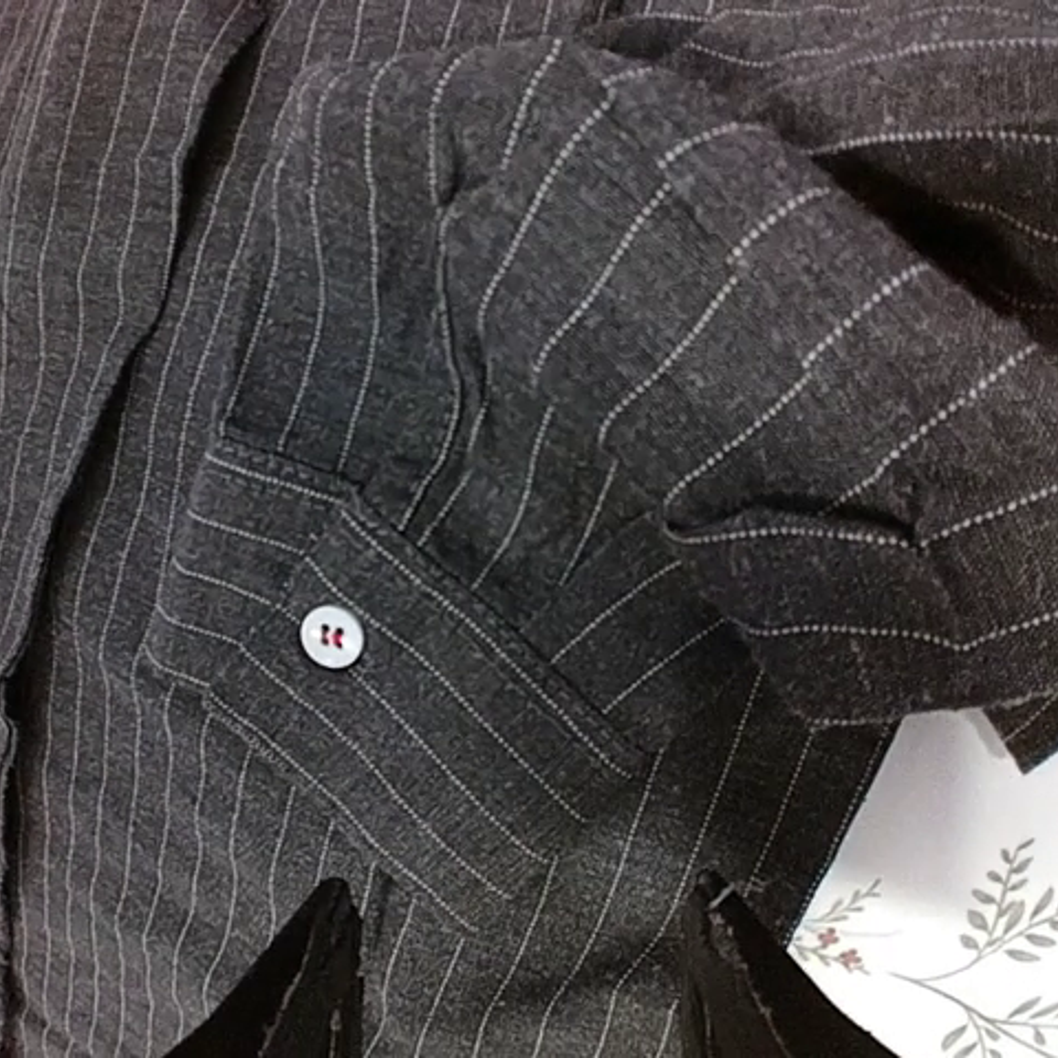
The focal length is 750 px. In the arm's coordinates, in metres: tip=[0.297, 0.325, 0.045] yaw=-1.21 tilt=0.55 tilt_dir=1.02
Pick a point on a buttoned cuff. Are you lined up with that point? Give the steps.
Buttoned cuff: at (397, 682)
Spot straight below the gripper: (574, 834)
Error right in the image ≈ -0.031 m
Error up in the image ≈ 0.026 m
Image right, in the arm's axes = (cos(yaw), sin(yaw)) = (cos(-1.21), sin(-1.21)) = (0.353, -0.936)
Image up, in the arm's axes = (-sin(yaw), cos(yaw)) = (0.936, 0.353)
Move = error right × image right + error up × image up = -0.031 × (0.353, -0.936) + 0.026 × (0.936, 0.353) = (0.013, 0.038) m
Goal = tip + move = (0.297, 0.325) + (0.013, 0.038) = (0.310, 0.363) m
Length of the move = √(0.013² + 0.038²) = 0.040 m
Lined up (within 0.02 m)? 0.040 ≥ 0.02, so no
